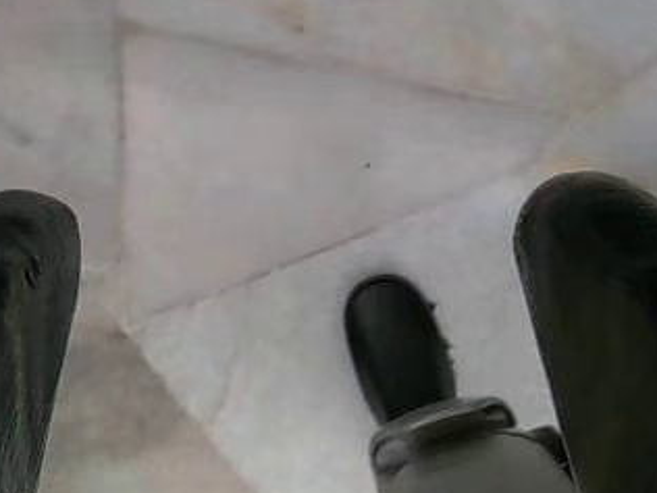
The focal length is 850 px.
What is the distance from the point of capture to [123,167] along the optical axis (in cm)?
65.9

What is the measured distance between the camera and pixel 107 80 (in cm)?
65.1

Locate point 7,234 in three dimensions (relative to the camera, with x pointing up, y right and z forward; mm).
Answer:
(1, -31, 80)

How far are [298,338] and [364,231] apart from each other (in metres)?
0.10

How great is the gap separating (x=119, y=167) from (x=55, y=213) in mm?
585

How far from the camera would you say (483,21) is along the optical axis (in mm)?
635

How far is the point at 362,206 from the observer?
65.6 centimetres

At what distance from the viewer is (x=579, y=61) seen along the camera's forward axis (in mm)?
638

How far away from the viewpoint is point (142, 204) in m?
0.66

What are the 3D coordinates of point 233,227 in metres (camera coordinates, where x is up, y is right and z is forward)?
(0.015, -0.074, 0.662)

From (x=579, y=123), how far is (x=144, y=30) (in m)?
0.34

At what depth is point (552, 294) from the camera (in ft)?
0.32

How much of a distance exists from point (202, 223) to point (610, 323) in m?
0.59

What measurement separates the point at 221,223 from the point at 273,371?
12.3 cm

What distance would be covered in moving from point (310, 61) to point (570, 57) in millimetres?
193

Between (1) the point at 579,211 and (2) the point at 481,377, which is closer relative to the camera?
(1) the point at 579,211

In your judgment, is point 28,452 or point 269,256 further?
point 269,256

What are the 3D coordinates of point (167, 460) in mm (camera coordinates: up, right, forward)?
(-172, -130, 688)

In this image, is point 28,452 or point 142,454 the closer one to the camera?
point 28,452

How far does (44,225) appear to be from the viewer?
8.7cm

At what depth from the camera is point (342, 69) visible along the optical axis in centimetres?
64.3
